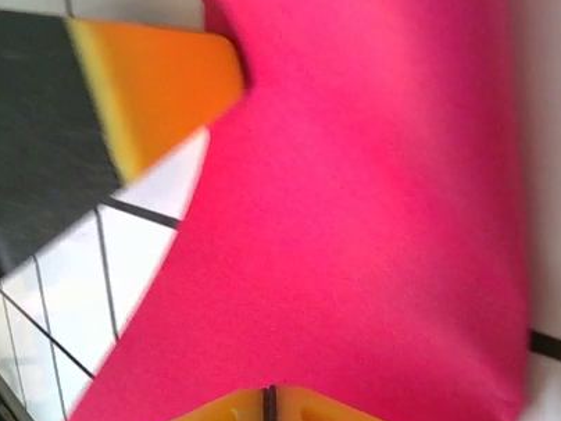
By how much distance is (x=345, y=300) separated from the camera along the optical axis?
0.127 metres

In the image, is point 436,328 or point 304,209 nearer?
point 436,328

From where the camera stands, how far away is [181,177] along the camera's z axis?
16.9 centimetres

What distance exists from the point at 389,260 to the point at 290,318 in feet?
0.131

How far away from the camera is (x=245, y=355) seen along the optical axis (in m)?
0.161

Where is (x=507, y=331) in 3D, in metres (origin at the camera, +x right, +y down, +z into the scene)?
(0.040, 0.021, 0.097)

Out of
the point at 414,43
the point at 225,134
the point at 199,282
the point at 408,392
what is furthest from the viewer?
the point at 199,282

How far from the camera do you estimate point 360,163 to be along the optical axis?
115mm

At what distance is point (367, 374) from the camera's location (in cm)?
12.7

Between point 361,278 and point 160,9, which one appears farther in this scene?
point 160,9

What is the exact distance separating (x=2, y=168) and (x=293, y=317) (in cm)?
7.8

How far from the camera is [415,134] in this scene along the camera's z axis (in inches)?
3.97

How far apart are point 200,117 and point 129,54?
0.021 metres

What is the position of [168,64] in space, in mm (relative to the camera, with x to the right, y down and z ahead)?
(-24, -31, 116)

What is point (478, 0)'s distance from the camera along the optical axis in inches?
3.44

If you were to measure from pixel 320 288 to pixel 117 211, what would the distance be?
0.352ft

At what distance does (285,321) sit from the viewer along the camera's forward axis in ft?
0.477

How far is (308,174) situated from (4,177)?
0.215 feet

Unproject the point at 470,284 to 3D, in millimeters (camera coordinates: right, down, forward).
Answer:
(34, 13, 101)

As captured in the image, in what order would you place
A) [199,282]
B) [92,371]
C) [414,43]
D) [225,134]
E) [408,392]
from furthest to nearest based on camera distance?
[92,371] → [199,282] → [225,134] → [408,392] → [414,43]

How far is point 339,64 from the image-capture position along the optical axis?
110 millimetres

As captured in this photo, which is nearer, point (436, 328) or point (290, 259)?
point (436, 328)

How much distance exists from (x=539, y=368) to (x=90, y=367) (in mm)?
236
